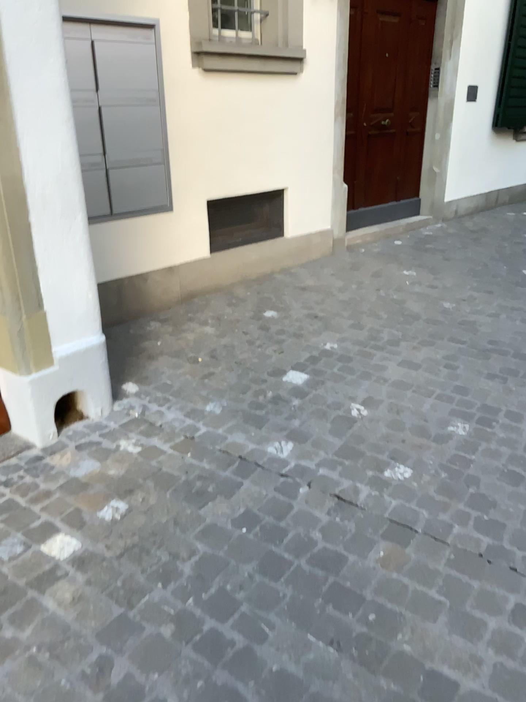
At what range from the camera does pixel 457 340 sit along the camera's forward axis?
10.7 feet

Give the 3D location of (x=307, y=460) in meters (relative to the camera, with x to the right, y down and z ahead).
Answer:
(0.17, 0.45, 2.26)

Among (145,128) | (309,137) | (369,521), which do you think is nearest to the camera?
(369,521)

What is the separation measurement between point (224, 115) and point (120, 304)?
1.39 meters

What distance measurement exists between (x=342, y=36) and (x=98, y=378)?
3.32 metres

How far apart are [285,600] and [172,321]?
2.21 metres

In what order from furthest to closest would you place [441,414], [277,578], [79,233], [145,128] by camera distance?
[145,128], [441,414], [79,233], [277,578]

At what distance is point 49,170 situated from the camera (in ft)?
6.95

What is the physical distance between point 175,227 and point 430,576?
2610 mm

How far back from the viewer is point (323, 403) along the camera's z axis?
2656 millimetres

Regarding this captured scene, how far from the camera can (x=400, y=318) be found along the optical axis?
11.7 feet

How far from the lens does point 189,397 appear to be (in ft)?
8.95

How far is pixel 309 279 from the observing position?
4293 millimetres

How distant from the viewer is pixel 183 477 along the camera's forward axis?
7.09ft

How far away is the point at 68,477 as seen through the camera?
2.16m

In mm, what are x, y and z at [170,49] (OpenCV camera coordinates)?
(-522, -1666, 3314)

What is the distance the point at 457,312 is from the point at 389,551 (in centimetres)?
220

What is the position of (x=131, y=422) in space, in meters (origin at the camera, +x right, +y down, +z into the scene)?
(-0.57, 0.34, 2.53)

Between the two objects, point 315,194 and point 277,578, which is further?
point 315,194

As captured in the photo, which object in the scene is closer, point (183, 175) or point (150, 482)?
point (150, 482)

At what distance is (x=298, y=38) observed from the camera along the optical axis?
4047mm

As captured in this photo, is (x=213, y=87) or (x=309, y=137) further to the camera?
(x=309, y=137)

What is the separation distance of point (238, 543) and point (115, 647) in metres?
0.48
